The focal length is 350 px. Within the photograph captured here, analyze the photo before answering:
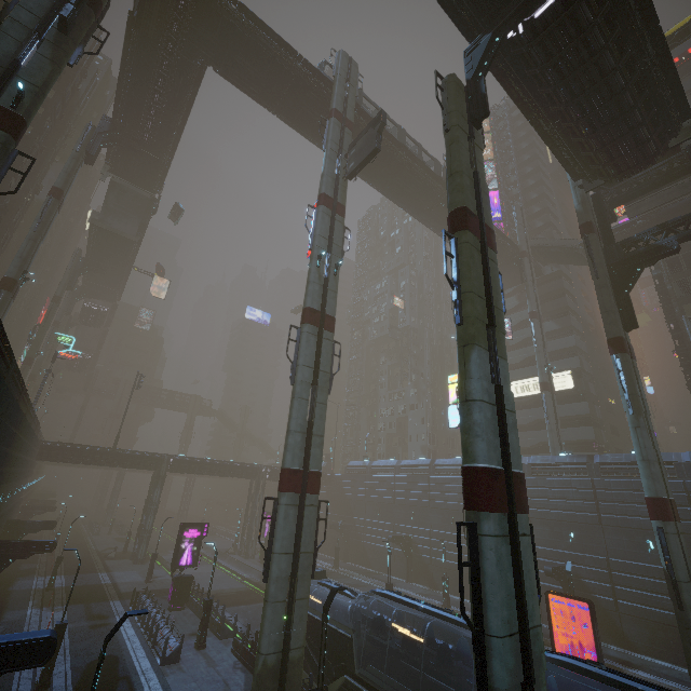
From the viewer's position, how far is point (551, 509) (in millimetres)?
32156

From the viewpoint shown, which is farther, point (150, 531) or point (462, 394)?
point (150, 531)

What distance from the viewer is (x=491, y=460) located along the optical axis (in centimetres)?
934

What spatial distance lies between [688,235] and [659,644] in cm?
2818

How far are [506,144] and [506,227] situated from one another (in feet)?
69.2

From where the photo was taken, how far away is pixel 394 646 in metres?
15.7

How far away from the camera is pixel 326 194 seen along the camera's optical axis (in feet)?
78.6

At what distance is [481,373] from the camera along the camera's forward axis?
405 inches

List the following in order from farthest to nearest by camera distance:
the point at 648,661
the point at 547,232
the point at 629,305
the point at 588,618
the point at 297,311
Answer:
the point at 297,311
the point at 547,232
the point at 588,618
the point at 648,661
the point at 629,305

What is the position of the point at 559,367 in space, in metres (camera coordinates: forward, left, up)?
(46.19, -28.65, -2.96)

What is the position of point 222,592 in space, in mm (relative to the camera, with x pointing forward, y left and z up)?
(35781, 12691, -25550)

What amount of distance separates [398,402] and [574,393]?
32986 millimetres

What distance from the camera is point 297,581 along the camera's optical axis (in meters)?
15.7

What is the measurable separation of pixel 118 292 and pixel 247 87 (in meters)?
45.1

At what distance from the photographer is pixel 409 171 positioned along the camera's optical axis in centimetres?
3678

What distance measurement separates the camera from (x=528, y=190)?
59.5 meters

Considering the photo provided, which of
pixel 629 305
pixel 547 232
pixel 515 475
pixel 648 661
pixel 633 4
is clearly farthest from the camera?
pixel 547 232

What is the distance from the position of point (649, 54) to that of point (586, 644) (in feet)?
125

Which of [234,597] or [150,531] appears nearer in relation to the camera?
[234,597]

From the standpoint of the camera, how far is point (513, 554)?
8.77 meters

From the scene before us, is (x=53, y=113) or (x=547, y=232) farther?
(x=547, y=232)

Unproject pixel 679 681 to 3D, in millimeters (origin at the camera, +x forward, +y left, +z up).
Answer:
(21406, -20704, -20838)

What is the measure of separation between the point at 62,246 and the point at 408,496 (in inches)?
3137
